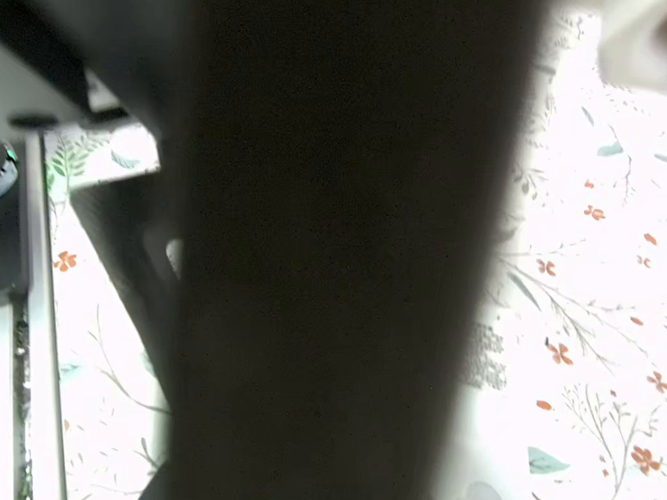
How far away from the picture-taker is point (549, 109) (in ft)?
1.43

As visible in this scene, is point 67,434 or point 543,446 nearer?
point 67,434

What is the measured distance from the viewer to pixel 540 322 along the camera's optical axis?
27.8 cm

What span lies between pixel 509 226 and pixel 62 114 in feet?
1.02

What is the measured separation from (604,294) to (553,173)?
112 mm

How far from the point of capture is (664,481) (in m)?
0.23

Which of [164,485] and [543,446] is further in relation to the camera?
[543,446]

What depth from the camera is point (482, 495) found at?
0.627 ft

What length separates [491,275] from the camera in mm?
296

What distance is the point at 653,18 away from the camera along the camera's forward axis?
6.5 cm

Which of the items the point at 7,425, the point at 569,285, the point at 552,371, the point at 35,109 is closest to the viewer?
the point at 35,109

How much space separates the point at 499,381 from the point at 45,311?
10.09 inches

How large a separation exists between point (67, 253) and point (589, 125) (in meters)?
0.46

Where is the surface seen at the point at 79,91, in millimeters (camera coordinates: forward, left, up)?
(66, 42, 25)

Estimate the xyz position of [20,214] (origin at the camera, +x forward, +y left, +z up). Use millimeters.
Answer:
(249, 198, 21)

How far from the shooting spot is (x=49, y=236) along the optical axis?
25.3 cm

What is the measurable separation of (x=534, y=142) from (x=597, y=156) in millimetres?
54

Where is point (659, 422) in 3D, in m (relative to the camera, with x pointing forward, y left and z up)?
(0.251, -0.173, -0.086)

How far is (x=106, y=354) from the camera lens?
21.6cm

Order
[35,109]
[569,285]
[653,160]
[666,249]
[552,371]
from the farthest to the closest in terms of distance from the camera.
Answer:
1. [653,160]
2. [666,249]
3. [569,285]
4. [552,371]
5. [35,109]

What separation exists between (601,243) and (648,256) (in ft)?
0.10

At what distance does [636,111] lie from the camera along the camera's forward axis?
1.501 ft

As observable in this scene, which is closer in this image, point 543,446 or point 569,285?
point 543,446
